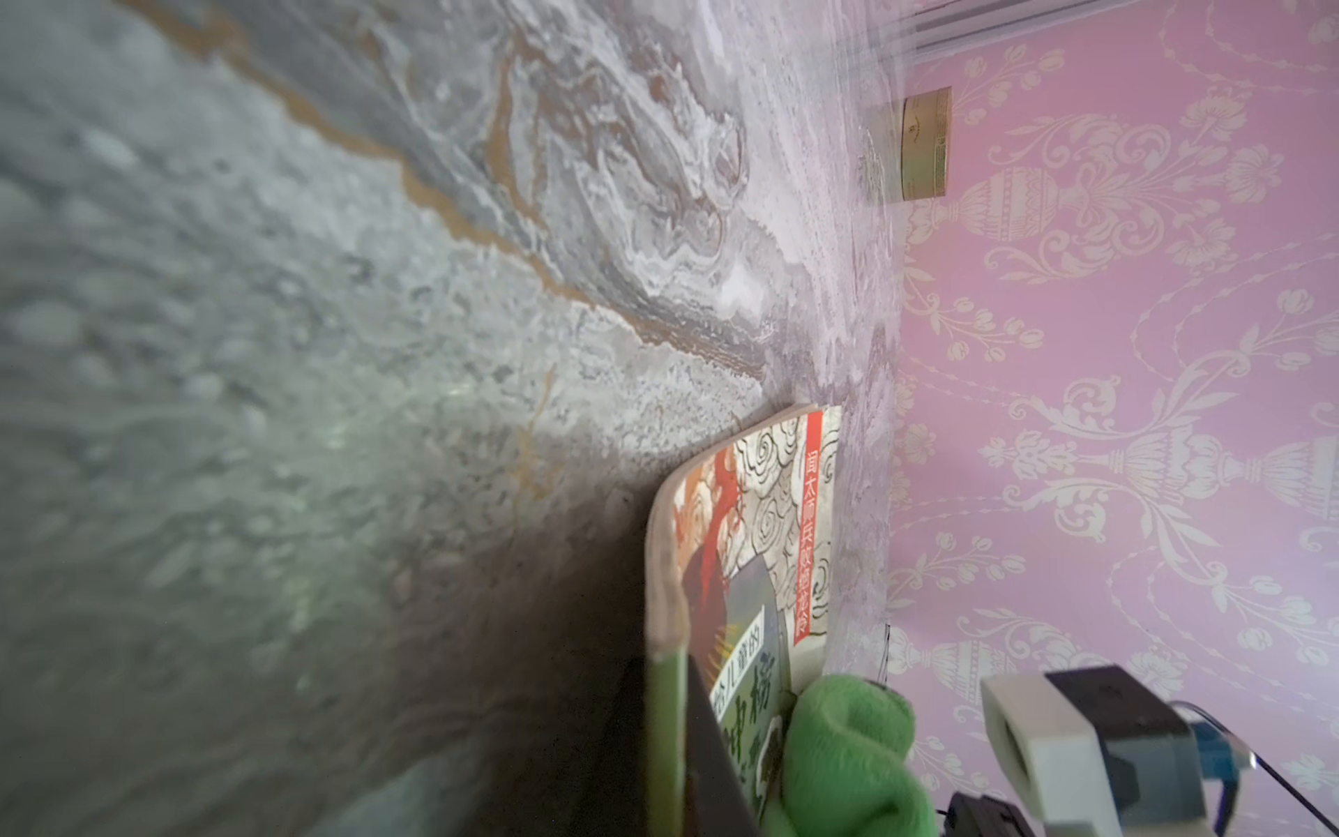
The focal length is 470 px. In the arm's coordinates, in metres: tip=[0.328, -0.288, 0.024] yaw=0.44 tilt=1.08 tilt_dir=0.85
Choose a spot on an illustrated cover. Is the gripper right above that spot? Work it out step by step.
Illustrated cover: at (741, 513)
Where the gripper would land: (623, 660)
Offset right in the image: about 0.059 m
Offset up in the image: about 0.015 m
Image right, in the arm's axes = (cos(yaw), sin(yaw)) = (cos(0.44), sin(0.44)) = (0.905, 0.426)
Image up, in the arm's axes = (-sin(yaw), cos(yaw)) = (-0.426, 0.905)
Move = offset right * image right + offset up * image up = 0.059 * (0.905, 0.426) + 0.015 * (-0.426, 0.905) = (0.047, 0.039) m
Goal = tip + move = (0.328, -0.288) + (0.047, 0.039) = (0.375, -0.249) m
Length of the move = sqrt(0.047^2 + 0.039^2) = 0.061 m
Lined up (within 0.02 m)? 0.061 >= 0.02, so no
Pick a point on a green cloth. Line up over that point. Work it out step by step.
Green cloth: at (853, 792)
Where the gripper would land: (623, 660)
Offset right in the image: about 0.086 m
Offset up in the image: about -0.081 m
Image right, in the arm's axes = (cos(yaw), sin(yaw)) = (cos(0.44), sin(0.44)) = (0.905, 0.426)
Image up, in the arm's axes = (-sin(yaw), cos(yaw)) = (-0.426, 0.905)
Move = offset right * image right + offset up * image up = 0.086 * (0.905, 0.426) + (-0.081) * (-0.426, 0.905) = (0.112, -0.037) m
Goal = tip + move = (0.328, -0.288) + (0.112, -0.037) = (0.440, -0.325) m
Length of the move = sqrt(0.112^2 + (-0.037)^2) = 0.118 m
Lined up before moving (within 0.02 m)? 0.118 >= 0.02, so no
